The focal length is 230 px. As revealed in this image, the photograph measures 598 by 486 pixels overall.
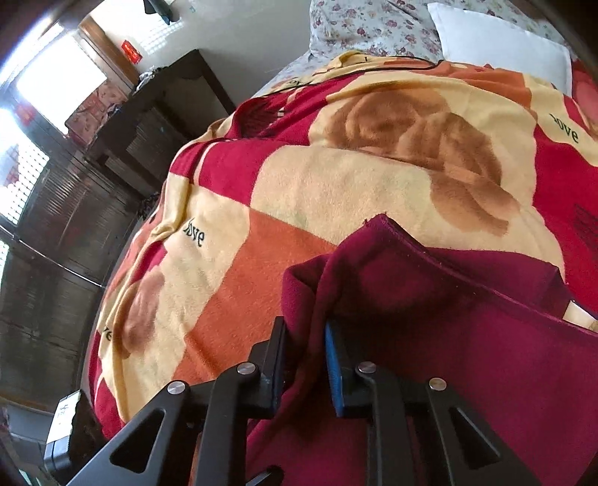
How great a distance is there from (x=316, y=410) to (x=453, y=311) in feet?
0.31

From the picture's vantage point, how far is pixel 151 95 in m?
0.84

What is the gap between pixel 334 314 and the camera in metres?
0.11

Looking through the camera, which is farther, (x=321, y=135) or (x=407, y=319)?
(x=321, y=135)

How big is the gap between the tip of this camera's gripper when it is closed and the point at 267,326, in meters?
0.06

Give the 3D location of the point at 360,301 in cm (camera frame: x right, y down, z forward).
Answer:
(2.9, 1.8, 11.0)

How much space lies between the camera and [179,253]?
236 millimetres

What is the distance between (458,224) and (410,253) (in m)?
0.05

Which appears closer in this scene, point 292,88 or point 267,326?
point 267,326

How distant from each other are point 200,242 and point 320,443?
0.22 meters

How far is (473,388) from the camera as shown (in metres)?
0.08

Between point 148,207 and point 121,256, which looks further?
point 121,256

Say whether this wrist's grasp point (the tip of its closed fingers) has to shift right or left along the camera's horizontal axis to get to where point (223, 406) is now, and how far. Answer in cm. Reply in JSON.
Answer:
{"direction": "left", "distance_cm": 2.4}

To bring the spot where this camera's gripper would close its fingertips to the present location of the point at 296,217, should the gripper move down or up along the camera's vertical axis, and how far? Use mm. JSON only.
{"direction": "up", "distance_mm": 72}

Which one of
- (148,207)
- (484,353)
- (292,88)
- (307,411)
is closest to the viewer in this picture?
(484,353)

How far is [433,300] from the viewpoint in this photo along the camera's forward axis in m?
0.10

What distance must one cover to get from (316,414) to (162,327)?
18.5 centimetres

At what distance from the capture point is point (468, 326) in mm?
95

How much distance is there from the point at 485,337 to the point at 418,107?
20.8cm

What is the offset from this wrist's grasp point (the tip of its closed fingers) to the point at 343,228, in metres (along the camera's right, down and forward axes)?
(0.027, -0.061, 0.021)

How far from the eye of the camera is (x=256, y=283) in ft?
0.62

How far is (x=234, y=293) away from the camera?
0.20 metres

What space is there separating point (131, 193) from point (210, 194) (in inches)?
79.62

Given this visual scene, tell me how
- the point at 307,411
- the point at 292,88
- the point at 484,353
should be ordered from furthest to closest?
the point at 292,88
the point at 307,411
the point at 484,353

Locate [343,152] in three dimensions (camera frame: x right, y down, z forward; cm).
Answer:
(3.5, -9.1, 16.8)

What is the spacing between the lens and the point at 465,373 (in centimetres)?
8.8

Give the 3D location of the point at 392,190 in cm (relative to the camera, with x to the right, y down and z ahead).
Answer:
(6.0, -5.0, 13.8)
